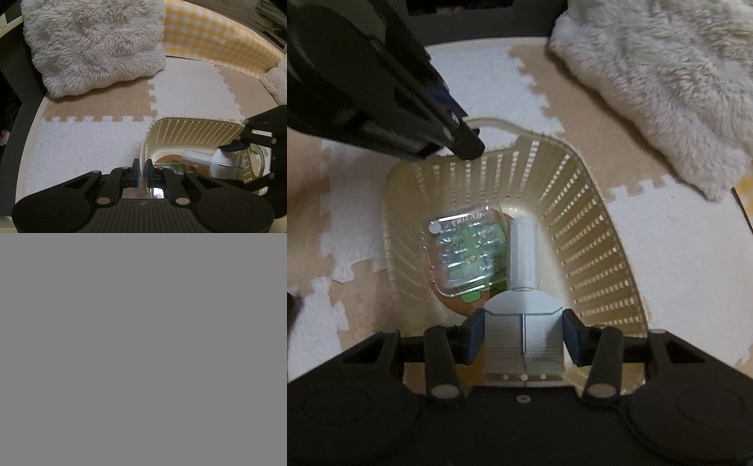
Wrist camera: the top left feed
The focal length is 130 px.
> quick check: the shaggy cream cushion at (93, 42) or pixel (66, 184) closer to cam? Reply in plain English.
Looking at the shaggy cream cushion at (93, 42) and pixel (66, 184), the camera sits closer to pixel (66, 184).
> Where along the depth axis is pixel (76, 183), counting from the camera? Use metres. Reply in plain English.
Pixel (76, 183) has a depth from the camera of 0.076m.
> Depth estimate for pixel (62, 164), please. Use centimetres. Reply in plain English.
In camera coordinates, pixel (62, 164) has a depth of 23.4cm.
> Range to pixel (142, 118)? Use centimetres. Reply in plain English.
The estimated depth of pixel (142, 118) from the camera is 30.1cm.
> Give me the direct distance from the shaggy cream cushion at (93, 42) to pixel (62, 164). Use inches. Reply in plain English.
As the crow flies, the shaggy cream cushion at (93, 42) to pixel (62, 164) is 10.1in.
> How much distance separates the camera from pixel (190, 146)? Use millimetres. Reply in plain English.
Pixel (190, 146) appears at a camera distance of 251mm.
